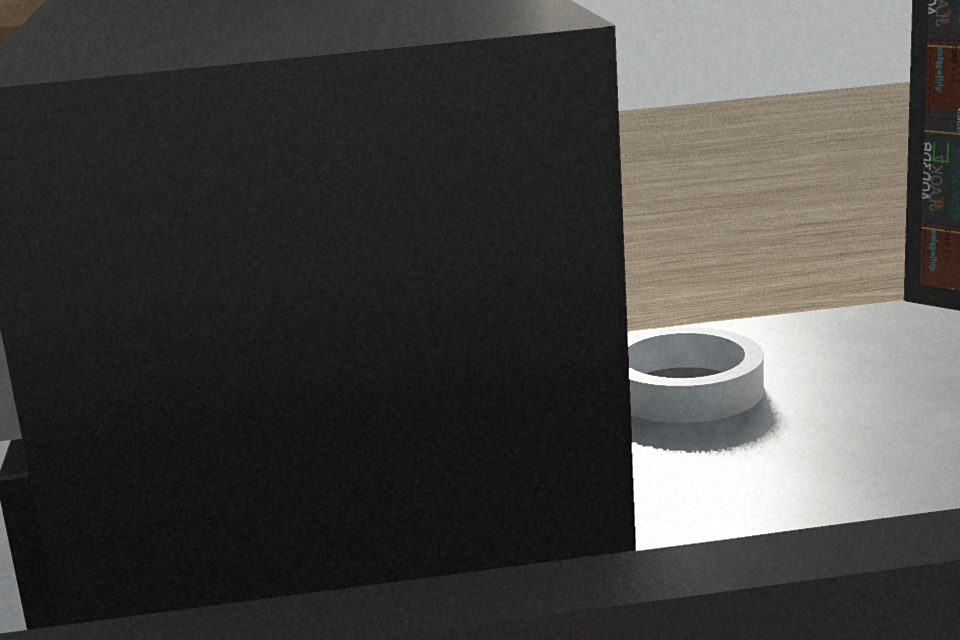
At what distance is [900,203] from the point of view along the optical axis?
406.1cm

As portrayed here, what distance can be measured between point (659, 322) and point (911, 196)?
2563 millimetres

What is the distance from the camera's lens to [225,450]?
1.308ft

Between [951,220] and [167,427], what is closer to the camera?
[167,427]

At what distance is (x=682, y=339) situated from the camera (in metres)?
0.944

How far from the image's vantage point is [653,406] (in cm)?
87.2

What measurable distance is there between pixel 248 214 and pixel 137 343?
4.6cm

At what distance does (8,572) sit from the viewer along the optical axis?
75.7cm

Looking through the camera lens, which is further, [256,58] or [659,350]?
[659,350]

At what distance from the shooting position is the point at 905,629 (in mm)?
291

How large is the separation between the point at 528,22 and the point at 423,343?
0.092 m

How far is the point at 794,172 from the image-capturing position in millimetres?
4448

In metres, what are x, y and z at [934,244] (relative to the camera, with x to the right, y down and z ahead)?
(0.238, -0.040, 0.765)

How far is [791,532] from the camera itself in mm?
302

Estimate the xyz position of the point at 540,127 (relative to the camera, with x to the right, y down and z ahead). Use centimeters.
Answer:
(1.6, -5.0, 38.3)

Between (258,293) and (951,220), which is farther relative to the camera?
(951,220)

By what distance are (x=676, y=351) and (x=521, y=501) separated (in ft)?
1.777

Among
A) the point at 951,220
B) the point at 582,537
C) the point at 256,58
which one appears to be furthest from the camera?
the point at 951,220

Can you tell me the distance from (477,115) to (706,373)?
23.00 inches

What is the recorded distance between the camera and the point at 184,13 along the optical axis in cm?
46.6

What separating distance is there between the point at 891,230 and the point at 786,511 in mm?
3232

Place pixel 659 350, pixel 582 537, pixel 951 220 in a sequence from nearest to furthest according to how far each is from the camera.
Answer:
pixel 582 537 → pixel 951 220 → pixel 659 350

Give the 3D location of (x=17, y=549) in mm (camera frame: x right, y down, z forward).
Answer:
(-130, 65, 411)
